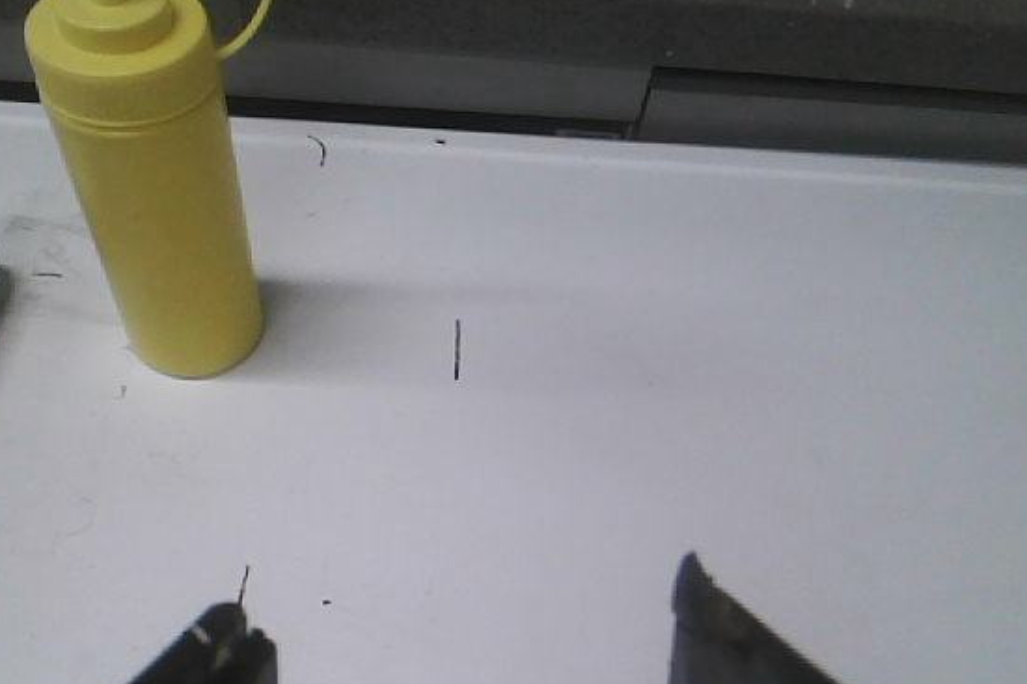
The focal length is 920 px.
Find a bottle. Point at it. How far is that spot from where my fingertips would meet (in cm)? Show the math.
Where the fingertips would meet: pixel (472, 664), depth: about 11.7 cm
Bottle: pixel (125, 60), depth: about 30.1 cm
Forward = object depth - fingertip depth = 30.1 - 11.7 = 18.4 cm
Right of the fingertips: about -10.8 cm
Down from the fingertips: about -14.6 cm
Total distance = sqrt(forward^2 + right^2 + down^2) = sqrt(18.4^2 + (-10.8)^2 + (-14.6)^2) = 25.9 cm
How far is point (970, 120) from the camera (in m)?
0.532
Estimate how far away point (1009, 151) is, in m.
0.551
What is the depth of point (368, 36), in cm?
49.2
